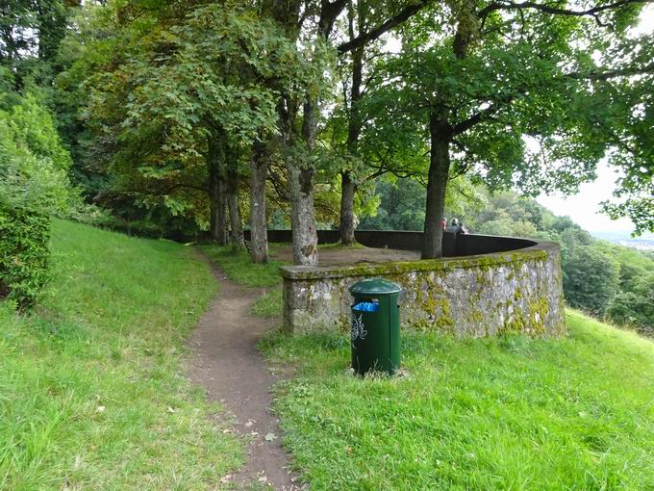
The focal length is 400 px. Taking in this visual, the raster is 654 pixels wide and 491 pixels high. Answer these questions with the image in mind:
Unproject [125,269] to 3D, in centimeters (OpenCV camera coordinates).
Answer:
(-454, 53, 903)

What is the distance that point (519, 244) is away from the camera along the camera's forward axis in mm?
11328

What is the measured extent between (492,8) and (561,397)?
1014cm

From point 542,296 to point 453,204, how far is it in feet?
39.0

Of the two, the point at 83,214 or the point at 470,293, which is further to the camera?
the point at 83,214

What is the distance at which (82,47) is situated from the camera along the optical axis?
1570 cm

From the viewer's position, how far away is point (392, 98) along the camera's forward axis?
30.3 ft

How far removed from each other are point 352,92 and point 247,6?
27.3ft

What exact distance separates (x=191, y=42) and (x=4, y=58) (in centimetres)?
2562

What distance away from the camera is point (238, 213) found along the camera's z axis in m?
16.7

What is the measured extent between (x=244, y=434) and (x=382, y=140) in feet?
26.2

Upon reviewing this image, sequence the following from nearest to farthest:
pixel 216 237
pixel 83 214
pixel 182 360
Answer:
pixel 182 360 → pixel 83 214 → pixel 216 237

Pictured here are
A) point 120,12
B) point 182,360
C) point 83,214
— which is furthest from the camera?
point 83,214

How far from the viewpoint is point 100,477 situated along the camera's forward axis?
243cm

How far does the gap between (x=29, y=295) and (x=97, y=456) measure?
279 centimetres

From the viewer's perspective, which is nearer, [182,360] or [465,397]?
[465,397]

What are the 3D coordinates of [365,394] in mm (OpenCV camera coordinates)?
(392, 1494, 4027)

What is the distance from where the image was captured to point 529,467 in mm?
2660

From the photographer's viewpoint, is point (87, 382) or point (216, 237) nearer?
point (87, 382)

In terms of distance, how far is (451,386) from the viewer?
413 centimetres

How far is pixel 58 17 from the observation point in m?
26.6

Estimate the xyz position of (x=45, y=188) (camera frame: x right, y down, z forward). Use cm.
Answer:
(-331, -67, 472)

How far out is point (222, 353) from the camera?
585 centimetres
